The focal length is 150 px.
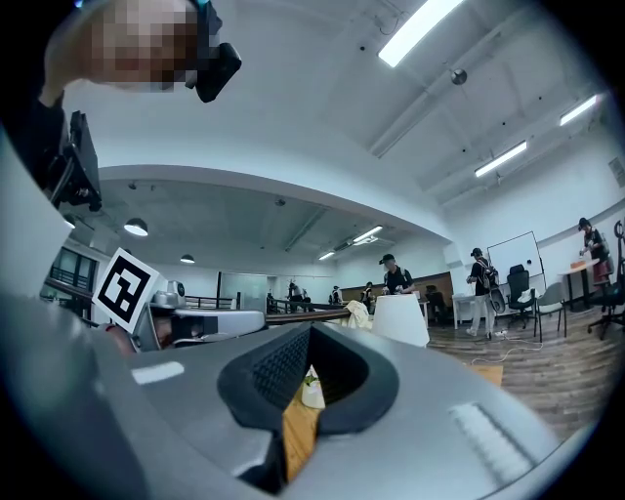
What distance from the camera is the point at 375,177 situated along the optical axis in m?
2.103

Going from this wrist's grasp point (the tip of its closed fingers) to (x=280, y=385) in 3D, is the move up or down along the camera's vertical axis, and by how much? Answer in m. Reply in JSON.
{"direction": "down", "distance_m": 0.028}

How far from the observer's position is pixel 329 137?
1.986m

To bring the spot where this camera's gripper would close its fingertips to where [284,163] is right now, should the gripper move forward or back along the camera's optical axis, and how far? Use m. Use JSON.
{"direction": "forward", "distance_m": 1.357}

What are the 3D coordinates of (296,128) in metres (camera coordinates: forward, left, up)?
(1.767, 0.231, 1.757)

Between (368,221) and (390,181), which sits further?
(368,221)

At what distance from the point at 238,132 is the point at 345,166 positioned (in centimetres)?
144.8

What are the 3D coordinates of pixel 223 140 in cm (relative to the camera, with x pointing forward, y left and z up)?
(126.0, 98.4, 121.8)

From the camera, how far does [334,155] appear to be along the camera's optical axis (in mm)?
1883

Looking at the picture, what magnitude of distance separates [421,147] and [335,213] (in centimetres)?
227.2

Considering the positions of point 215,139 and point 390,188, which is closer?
point 215,139

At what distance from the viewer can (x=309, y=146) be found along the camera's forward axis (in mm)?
1741

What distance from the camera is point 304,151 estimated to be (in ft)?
5.476

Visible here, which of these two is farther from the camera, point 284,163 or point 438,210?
point 438,210

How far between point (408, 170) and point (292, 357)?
11.626 ft

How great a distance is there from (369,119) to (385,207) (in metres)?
1.406

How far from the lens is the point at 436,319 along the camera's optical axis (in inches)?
109.29

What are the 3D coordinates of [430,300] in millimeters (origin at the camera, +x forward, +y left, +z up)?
(3023, -2937, -1243)

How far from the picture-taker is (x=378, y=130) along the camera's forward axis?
6.154ft

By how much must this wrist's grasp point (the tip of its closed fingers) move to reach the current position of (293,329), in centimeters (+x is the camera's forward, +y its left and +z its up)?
(-1.4, 0.6, 0.0)

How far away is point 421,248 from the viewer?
3.797 metres

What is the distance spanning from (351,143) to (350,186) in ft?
3.582

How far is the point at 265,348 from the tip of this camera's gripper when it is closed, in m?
0.044

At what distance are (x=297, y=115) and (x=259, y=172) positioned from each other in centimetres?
130.9

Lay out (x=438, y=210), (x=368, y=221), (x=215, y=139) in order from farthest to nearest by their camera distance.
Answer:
(x=368, y=221) → (x=438, y=210) → (x=215, y=139)

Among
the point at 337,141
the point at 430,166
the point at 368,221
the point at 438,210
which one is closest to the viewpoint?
the point at 337,141

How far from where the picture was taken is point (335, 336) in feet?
0.268
